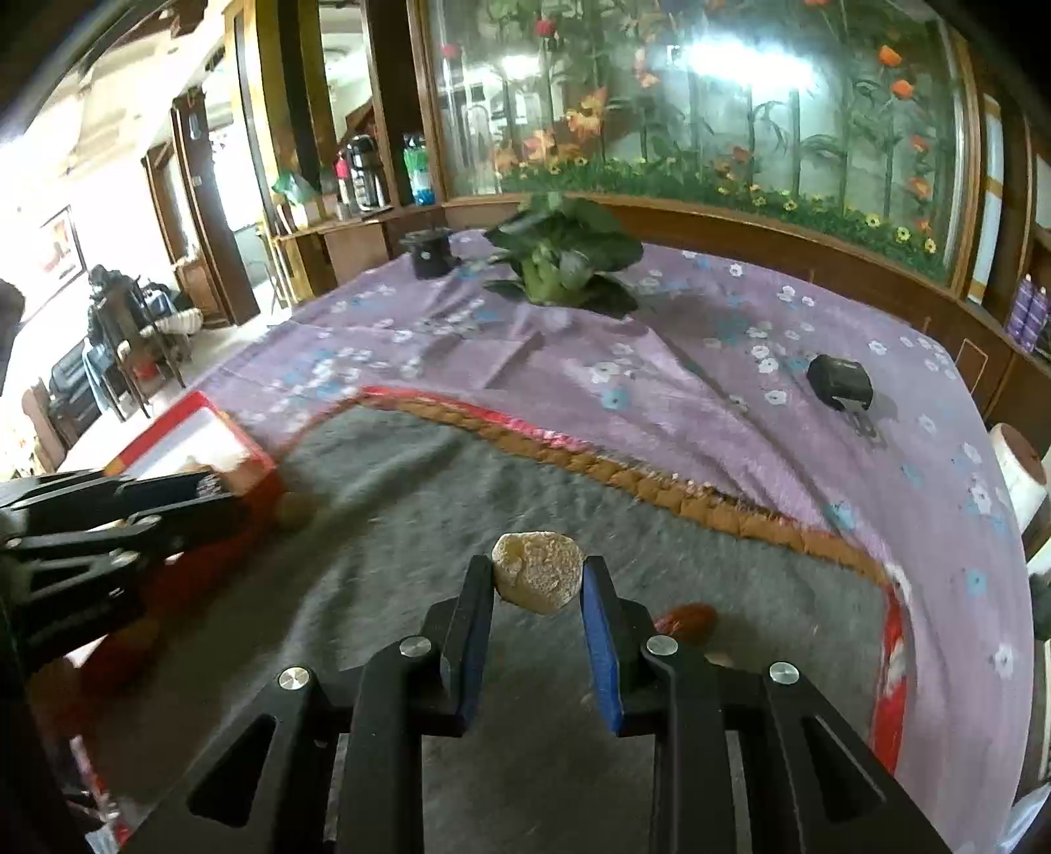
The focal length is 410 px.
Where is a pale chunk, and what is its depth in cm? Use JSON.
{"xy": [537, 572], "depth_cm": 11.5}
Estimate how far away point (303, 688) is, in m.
0.063
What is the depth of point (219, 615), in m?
0.163
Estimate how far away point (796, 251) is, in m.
0.846
